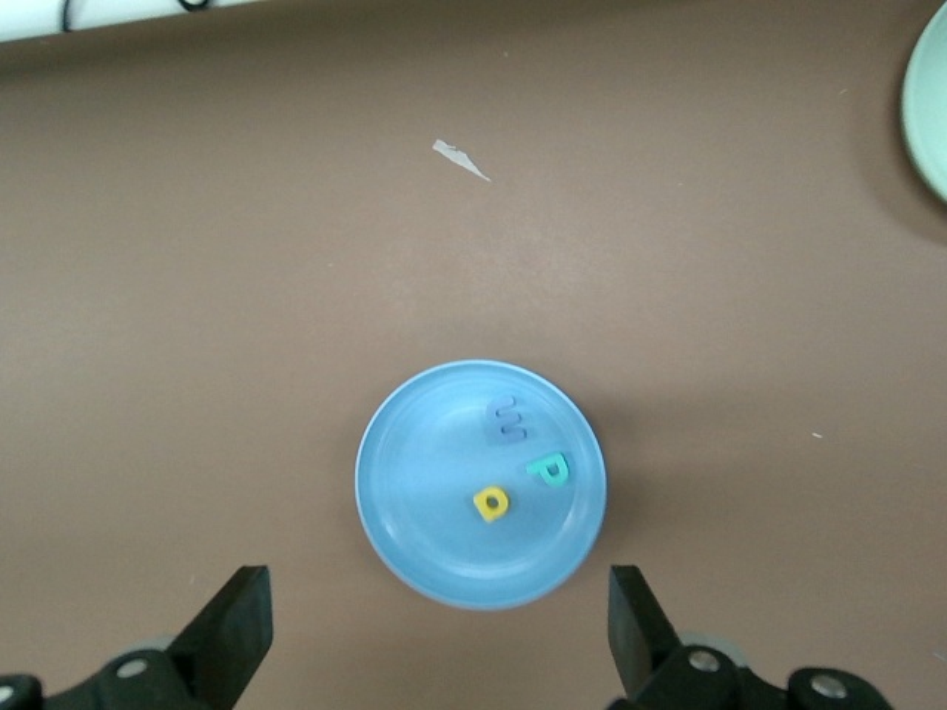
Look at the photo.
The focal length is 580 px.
[INFO] the blue plate at (x=413, y=518) horizontal offset from tool tip: Left 4.3 cm.
[INFO] lens-to-blue plate at (x=413, y=518) distance: 47.1 cm.
